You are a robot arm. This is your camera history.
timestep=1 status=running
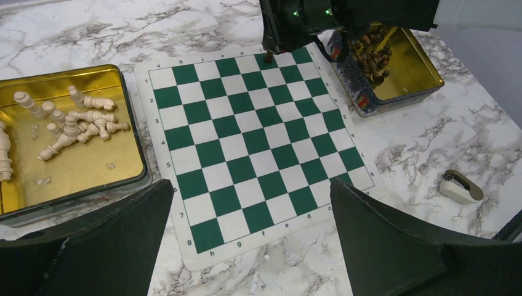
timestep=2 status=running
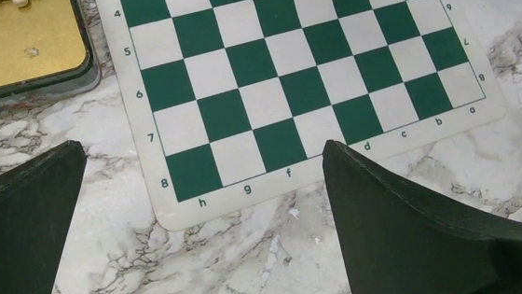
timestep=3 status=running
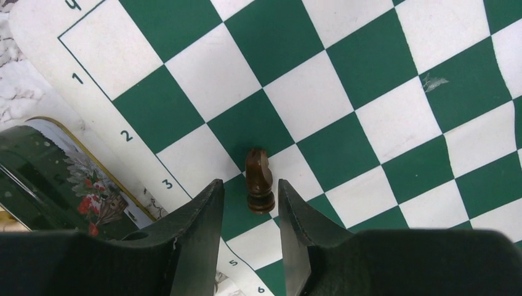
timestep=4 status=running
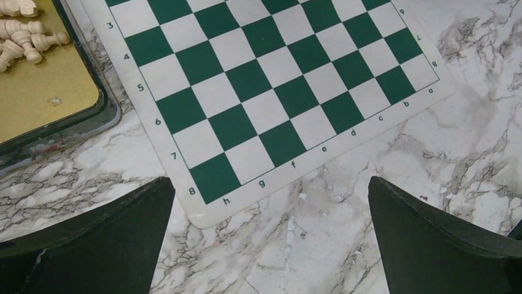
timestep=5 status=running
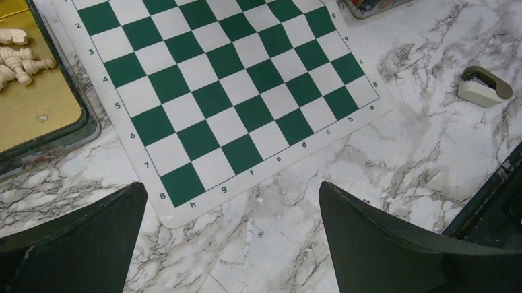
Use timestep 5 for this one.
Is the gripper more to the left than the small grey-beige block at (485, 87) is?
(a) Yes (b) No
(a)
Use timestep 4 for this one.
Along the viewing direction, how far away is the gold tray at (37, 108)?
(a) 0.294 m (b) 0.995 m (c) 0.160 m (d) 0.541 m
(a)
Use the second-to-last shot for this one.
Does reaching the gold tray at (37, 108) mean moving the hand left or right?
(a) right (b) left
(b)
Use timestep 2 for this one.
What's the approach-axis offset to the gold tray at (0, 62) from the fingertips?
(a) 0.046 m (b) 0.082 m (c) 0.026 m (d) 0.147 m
(d)
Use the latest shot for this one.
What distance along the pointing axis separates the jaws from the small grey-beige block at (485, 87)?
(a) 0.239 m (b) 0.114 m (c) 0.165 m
(a)
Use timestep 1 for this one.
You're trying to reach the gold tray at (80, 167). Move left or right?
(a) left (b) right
(a)
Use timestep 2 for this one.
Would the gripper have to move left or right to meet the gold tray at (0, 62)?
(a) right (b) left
(b)
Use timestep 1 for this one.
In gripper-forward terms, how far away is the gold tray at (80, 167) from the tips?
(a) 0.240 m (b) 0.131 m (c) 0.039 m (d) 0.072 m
(b)
